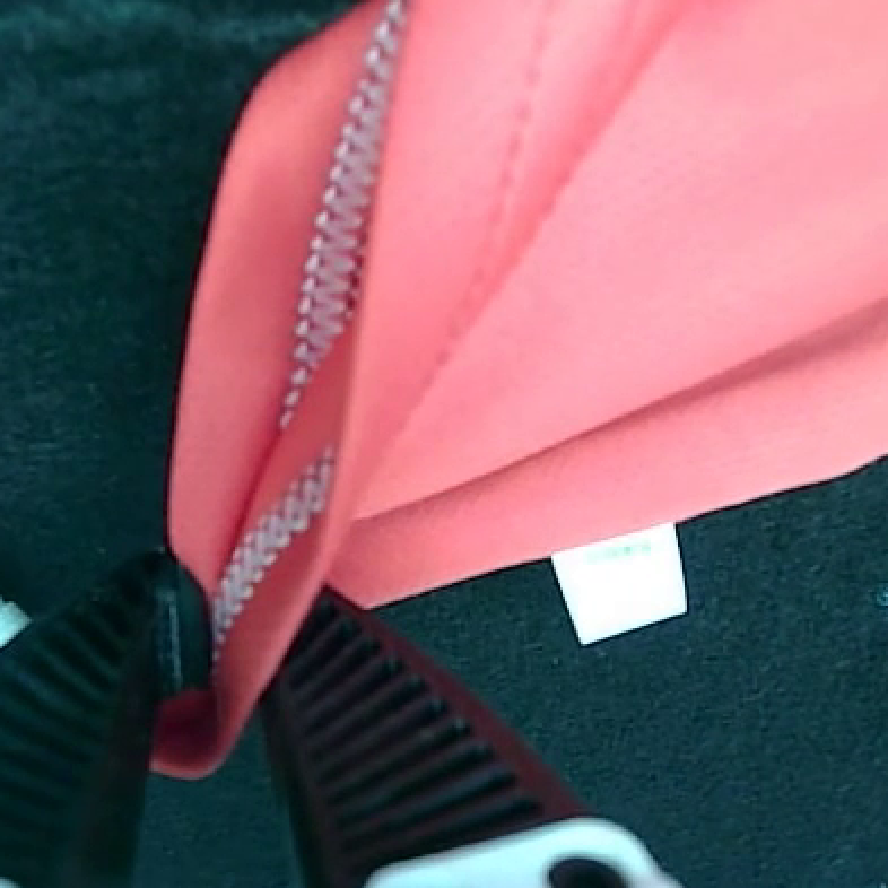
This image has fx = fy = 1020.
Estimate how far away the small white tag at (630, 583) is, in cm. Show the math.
True size ≈ 2.1 cm
Opposite edges: (566, 600), (680, 570)
Size in the image = √((680 − 566)² + (600 − 570)²) = 118 px
Depth = focal length × true size ÷ size in the image = 1020 × 2.1 ÷ 118 = 18.2 cm
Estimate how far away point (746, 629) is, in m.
0.196
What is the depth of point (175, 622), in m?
0.124
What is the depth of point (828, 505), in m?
0.176
